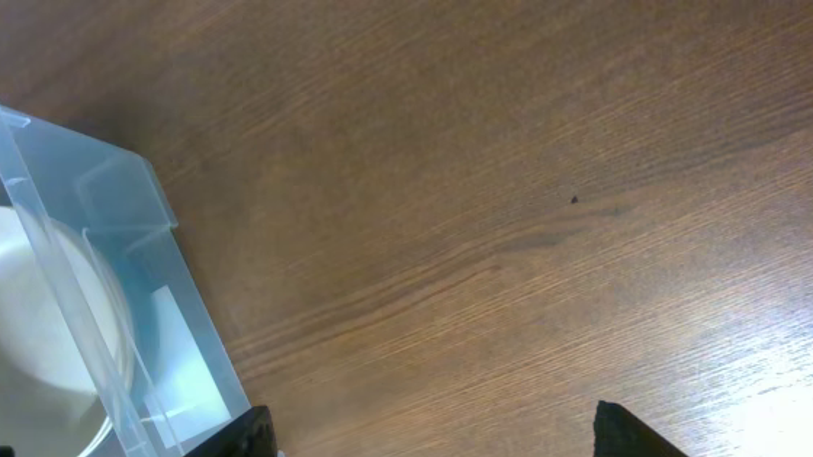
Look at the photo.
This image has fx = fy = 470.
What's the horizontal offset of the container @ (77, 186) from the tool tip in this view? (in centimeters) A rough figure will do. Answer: 23 left
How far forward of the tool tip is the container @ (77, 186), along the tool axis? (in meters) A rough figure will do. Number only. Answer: 0.22
